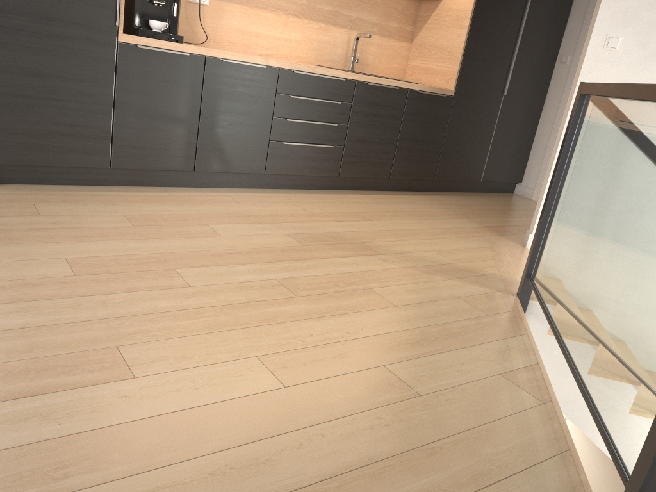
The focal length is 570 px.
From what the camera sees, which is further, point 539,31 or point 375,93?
point 539,31

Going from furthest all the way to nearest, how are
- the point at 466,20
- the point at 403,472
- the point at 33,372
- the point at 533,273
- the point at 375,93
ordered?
the point at 466,20
the point at 375,93
the point at 533,273
the point at 33,372
the point at 403,472

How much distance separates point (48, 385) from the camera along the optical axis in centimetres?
146

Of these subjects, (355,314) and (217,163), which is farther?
(217,163)

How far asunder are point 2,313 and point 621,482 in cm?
496

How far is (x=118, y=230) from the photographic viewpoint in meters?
2.62

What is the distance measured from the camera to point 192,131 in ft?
11.2

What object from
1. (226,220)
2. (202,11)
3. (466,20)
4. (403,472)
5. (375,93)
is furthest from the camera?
(466,20)

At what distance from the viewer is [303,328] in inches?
79.2

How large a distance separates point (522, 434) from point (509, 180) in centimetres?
405

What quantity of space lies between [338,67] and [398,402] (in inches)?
135

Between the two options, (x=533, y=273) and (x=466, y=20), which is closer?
(x=533, y=273)

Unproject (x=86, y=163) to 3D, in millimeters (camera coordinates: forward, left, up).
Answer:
(3140, 1337, 458)

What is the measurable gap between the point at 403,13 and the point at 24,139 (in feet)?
10.3

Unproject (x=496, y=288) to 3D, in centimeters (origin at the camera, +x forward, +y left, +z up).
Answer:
(277, -82, -21)

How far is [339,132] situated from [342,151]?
142mm

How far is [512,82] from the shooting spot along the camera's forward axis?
4.88m

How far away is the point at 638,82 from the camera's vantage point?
3232 millimetres

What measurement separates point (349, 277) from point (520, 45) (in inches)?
127

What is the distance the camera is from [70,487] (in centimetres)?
116

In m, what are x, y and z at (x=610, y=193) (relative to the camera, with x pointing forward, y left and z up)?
(1.85, -0.92, 0.17)

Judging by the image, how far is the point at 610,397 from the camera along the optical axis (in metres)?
1.50

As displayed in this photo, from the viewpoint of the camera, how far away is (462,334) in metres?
2.19
